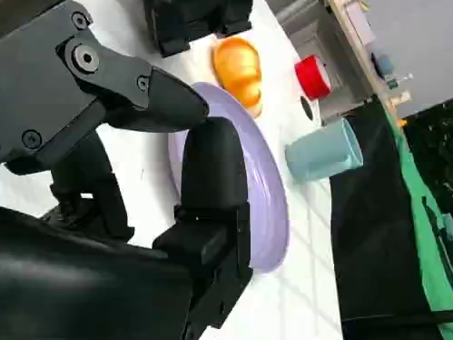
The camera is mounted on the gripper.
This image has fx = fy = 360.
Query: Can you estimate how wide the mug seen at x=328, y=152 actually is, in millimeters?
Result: 72
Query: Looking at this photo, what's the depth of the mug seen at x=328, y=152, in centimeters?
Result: 50.5
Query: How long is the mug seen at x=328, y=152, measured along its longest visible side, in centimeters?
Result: 10.8
